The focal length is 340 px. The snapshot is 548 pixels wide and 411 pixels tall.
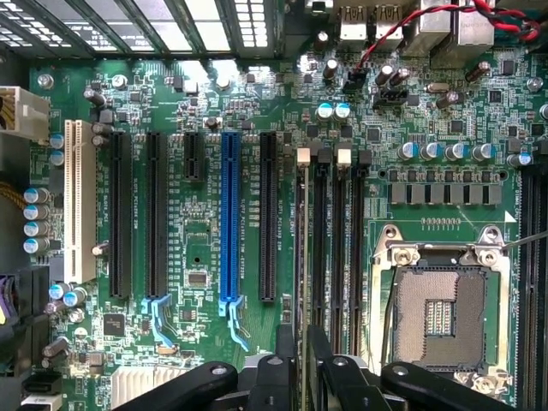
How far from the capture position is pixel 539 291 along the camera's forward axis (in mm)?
184

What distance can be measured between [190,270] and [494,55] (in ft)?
0.677

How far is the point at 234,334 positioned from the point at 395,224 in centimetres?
10.5

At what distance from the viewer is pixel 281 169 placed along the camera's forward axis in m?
0.187

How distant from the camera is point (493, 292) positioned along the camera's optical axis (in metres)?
0.185

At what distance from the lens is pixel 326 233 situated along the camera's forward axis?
186mm

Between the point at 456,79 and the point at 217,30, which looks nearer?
the point at 217,30

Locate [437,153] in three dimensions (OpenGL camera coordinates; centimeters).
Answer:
(8.7, 3.0, -17.8)

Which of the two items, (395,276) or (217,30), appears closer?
(217,30)

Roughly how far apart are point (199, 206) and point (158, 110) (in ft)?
0.193

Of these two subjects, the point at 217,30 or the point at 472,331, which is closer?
the point at 217,30

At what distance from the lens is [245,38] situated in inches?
6.48

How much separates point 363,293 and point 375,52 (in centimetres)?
13.3

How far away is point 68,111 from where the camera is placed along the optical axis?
188 mm

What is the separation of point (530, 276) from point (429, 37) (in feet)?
0.448

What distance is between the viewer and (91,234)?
0.602ft

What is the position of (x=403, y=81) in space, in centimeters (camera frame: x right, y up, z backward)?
(7.2, 7.0, -18.5)

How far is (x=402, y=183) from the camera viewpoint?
0.184 metres

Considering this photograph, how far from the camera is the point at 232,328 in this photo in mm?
173

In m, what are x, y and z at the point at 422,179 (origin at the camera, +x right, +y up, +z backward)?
(0.082, 0.017, -0.185)

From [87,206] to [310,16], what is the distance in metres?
0.154
